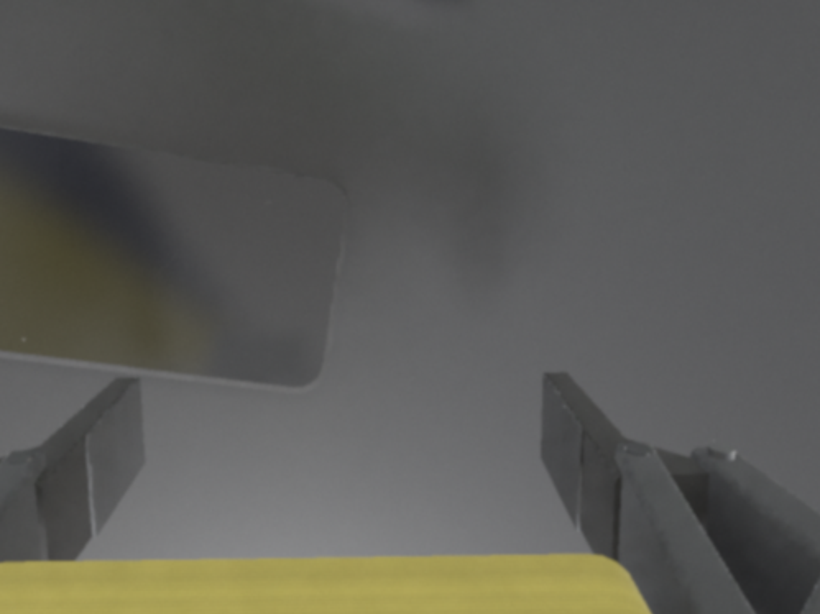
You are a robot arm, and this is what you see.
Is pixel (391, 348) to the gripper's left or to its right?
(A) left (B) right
B
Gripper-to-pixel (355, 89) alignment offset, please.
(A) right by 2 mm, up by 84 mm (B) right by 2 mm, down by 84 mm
A
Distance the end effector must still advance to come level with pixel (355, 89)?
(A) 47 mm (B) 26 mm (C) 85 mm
C
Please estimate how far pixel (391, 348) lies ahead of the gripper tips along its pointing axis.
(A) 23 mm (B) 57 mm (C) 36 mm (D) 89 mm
B
